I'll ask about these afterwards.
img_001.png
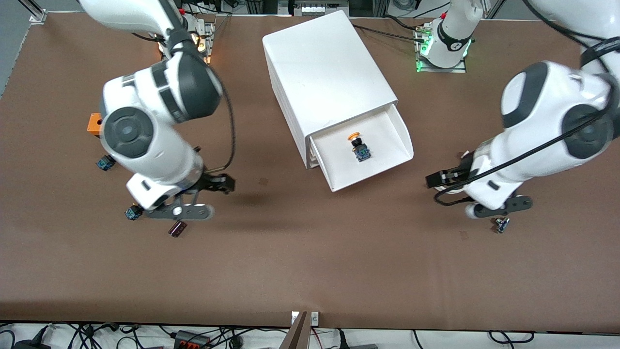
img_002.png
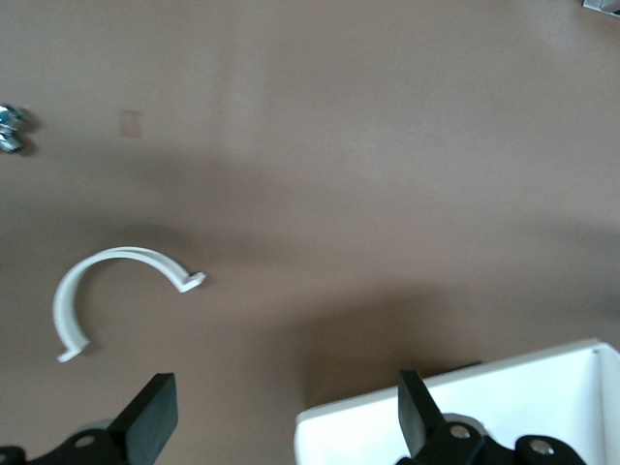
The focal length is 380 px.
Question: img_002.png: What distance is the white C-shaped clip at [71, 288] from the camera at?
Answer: The range from the camera to the white C-shaped clip at [71, 288] is 448 mm.

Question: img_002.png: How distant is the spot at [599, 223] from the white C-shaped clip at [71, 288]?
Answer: The white C-shaped clip at [71, 288] and the spot at [599, 223] sit about 687 mm from each other.

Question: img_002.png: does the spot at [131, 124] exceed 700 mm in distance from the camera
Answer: No.

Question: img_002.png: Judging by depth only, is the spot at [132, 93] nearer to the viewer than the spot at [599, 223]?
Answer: Yes.

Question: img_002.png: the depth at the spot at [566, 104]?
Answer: From the lens, the spot at [566, 104] is about 466 mm away.

